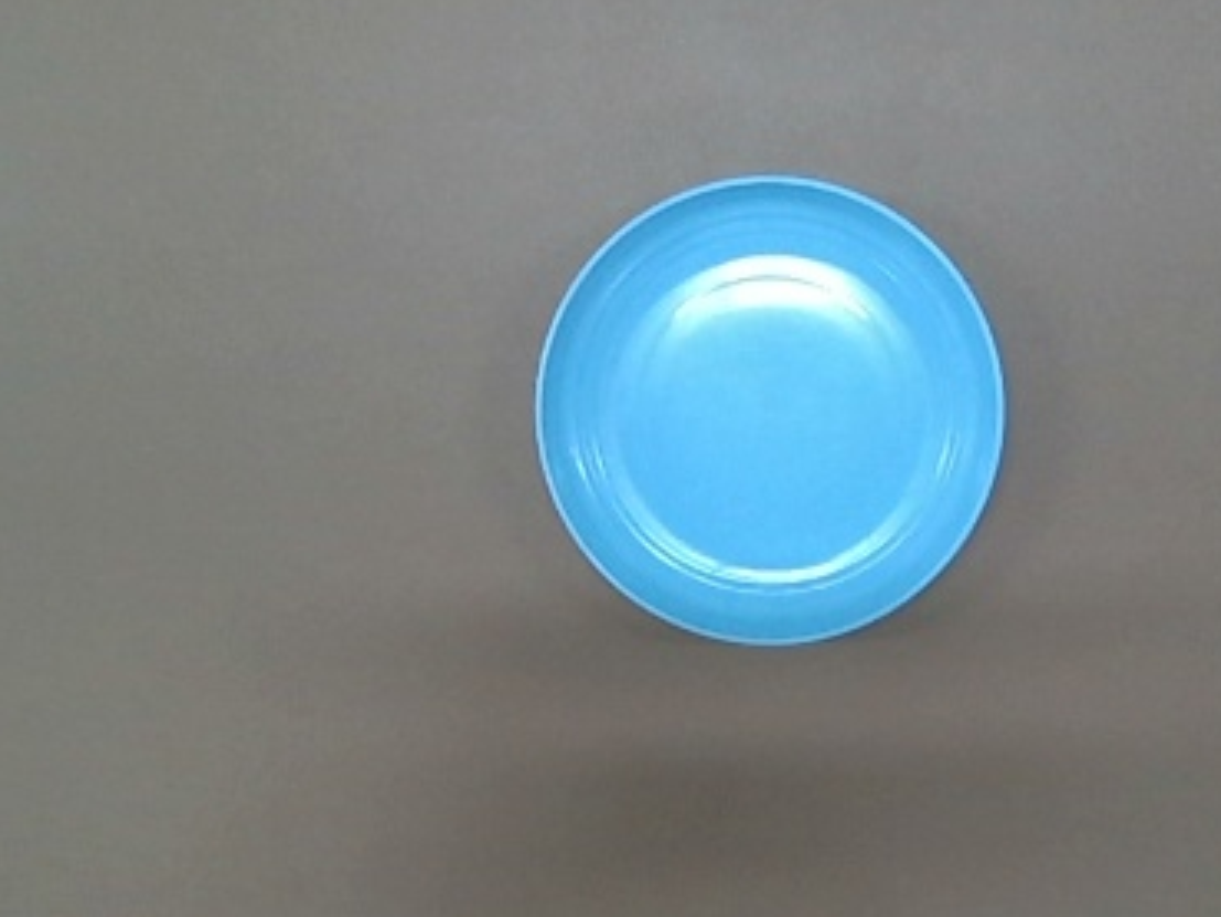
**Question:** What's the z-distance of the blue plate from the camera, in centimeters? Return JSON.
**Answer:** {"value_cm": 55.6}

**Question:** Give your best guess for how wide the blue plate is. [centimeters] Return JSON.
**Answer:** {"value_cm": 19.7}

